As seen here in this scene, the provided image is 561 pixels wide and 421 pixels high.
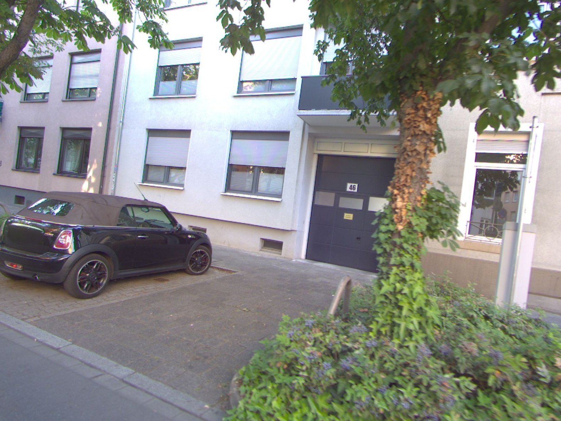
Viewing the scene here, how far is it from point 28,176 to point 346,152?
14409 millimetres

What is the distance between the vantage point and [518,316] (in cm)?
481

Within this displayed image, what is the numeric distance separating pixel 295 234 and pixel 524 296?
19.4ft

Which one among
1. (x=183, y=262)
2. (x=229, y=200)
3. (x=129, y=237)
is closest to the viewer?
(x=129, y=237)

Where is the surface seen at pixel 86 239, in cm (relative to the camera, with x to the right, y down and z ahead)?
(-268, 39, 498)

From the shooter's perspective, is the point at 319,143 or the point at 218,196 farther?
the point at 218,196

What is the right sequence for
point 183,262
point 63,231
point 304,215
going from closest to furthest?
1. point 63,231
2. point 183,262
3. point 304,215

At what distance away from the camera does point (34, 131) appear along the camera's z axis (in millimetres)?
16263

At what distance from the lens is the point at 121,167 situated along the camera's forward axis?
13.2 m

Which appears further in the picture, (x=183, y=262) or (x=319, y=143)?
(x=319, y=143)

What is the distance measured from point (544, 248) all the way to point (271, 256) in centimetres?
659

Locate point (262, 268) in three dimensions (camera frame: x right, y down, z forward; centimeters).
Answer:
(-41, 134, 829)

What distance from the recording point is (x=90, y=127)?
14.2m

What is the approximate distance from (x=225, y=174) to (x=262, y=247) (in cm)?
250

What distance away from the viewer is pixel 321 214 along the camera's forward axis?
1010 centimetres

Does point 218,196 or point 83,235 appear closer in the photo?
point 83,235

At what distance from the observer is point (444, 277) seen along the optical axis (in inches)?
220

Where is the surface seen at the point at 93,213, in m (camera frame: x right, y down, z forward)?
(-2.72, 0.05, 5.25)

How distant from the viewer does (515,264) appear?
4.93 metres

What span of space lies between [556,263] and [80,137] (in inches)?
644

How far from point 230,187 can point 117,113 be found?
5836 mm

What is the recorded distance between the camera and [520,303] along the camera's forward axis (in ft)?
16.1

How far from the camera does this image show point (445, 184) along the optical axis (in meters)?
2.82
